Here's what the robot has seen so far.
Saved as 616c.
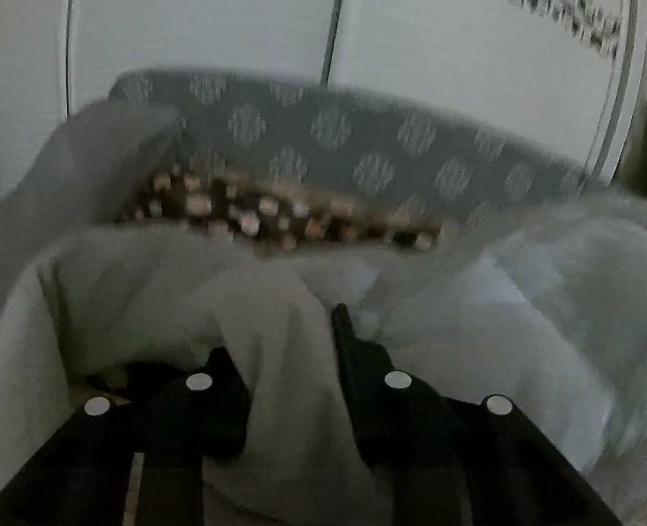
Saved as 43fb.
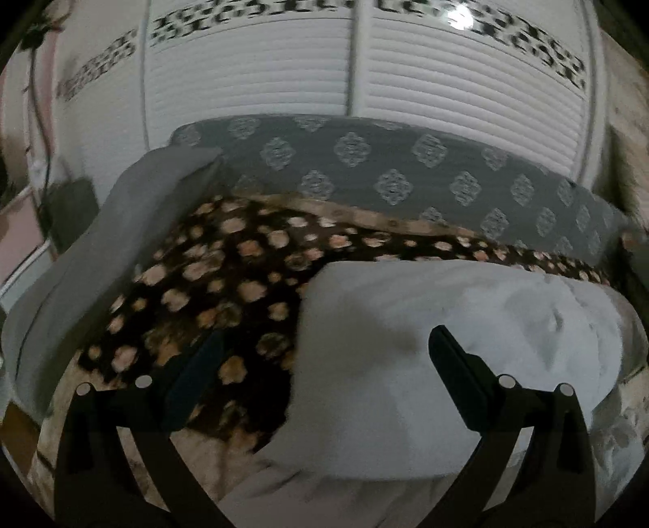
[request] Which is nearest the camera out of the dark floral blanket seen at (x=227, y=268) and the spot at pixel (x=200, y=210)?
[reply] The dark floral blanket seen at (x=227, y=268).
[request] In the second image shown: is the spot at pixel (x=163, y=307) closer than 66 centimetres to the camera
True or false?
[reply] True.
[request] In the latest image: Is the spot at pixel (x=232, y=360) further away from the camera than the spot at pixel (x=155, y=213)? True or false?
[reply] False.
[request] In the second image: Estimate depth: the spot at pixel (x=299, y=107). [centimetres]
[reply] 77.2 centimetres.
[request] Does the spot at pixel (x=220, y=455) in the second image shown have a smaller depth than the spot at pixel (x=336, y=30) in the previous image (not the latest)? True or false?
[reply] True.
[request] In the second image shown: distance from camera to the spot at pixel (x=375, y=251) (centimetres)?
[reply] 45.8 centimetres.
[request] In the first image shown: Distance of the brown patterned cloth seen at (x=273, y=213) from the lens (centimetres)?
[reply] 60.6 centimetres.
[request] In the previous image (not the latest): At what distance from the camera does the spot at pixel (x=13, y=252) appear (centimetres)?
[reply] 31.7 centimetres.
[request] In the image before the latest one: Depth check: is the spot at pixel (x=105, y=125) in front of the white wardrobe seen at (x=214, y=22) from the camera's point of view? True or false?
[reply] True.
